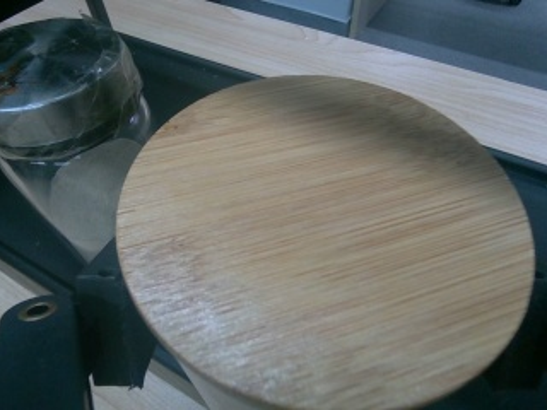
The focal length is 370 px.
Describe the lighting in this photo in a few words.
Dim, with a soft shadow
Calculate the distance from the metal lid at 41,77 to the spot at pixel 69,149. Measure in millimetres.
Around 22 mm
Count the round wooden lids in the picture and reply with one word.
One
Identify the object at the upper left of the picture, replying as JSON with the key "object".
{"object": "clear jar with a metal lid"}
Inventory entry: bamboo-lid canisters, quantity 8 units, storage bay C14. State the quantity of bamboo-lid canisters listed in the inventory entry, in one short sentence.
The entry lists 8 units of bamboo-lid canisters.
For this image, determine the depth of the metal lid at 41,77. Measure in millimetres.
Around 110 mm
